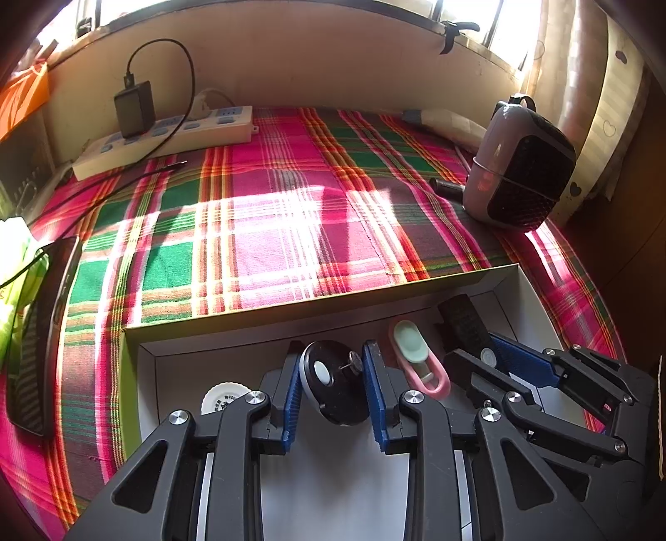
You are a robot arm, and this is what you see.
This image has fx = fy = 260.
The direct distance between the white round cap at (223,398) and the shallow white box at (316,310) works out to 6cm.
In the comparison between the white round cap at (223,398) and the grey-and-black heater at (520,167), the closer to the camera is the white round cap.
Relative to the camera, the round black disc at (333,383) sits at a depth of 10cm.
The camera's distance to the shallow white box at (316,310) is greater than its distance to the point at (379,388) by 3cm.
